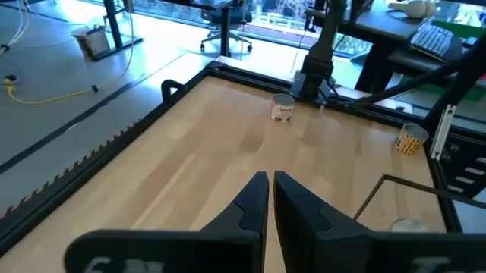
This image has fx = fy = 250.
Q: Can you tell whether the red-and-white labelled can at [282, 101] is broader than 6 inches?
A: No.
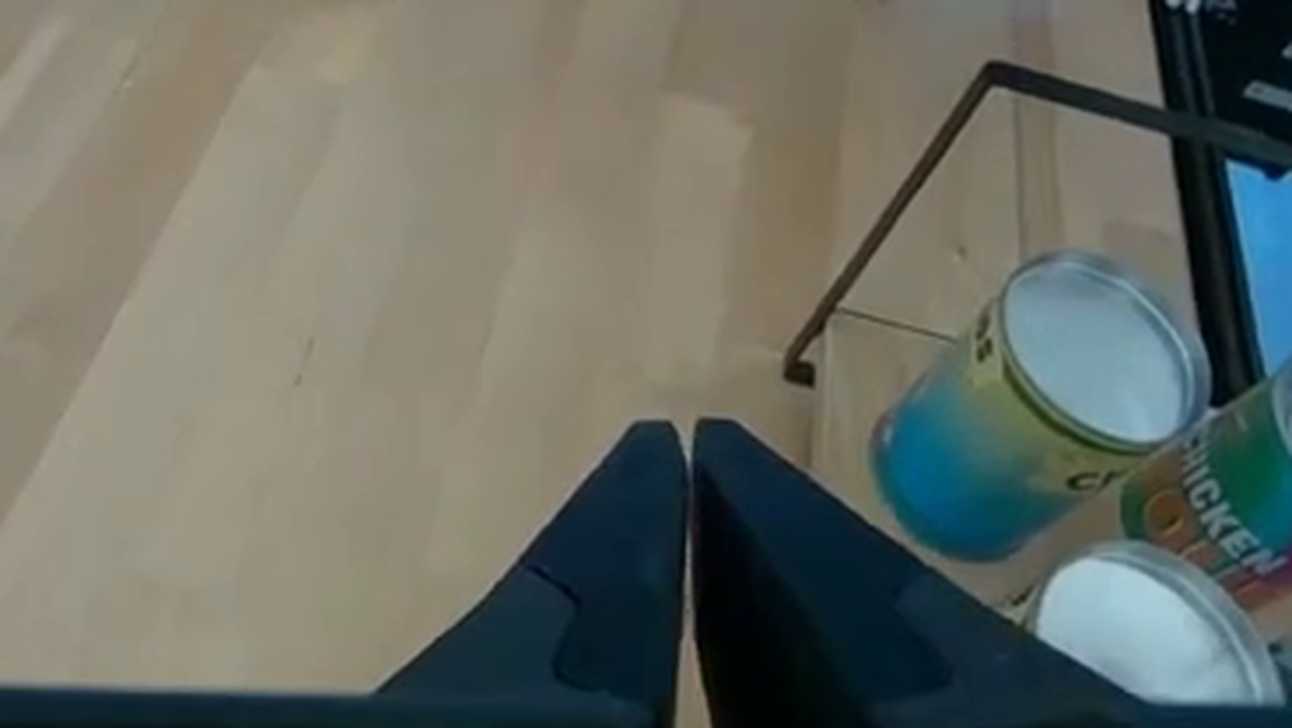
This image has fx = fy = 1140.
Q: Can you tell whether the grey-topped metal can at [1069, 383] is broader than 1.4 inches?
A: Yes.
